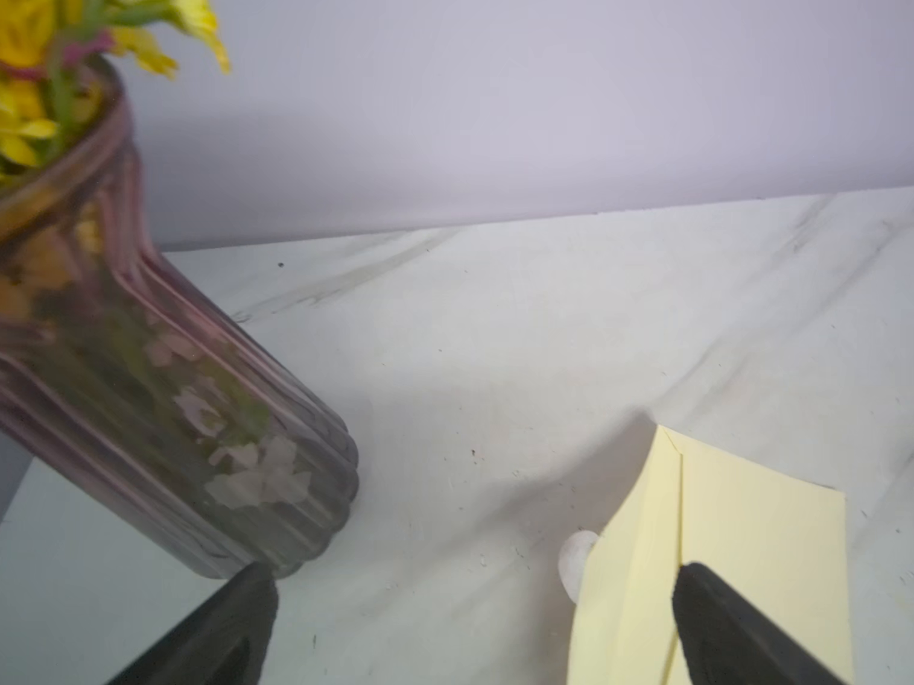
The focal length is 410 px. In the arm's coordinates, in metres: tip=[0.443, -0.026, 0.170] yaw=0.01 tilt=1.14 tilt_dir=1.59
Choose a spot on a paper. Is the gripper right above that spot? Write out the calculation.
Paper: pixel (709, 508)
Going straight down, the gripper lands at: (488, 648)
Gap right in the picture: about 0.134 m
Gap up in the picture: about 0.065 m
Picture right, in the arm's axes = (cos(yaw), sin(yaw)) = (cos(0.01), sin(0.01)) = (1.000, 0.010)
Picture up, in the arm's axes = (-sin(yaw), cos(yaw)) = (-0.010, 1.000)
Move = gap right * picture right + gap up * picture up = 0.134 * (1.000, 0.010) + 0.065 * (-0.010, 1.000) = (0.133, 0.066) m
New position = tip + move = (0.443, -0.026) + (0.133, 0.066) = (0.576, 0.040) m
Distance to move = sqrt(0.133^2 + 0.066^2) = 0.148 m
Lined up (within 0.02 m)? 0.148 >= 0.02, so no
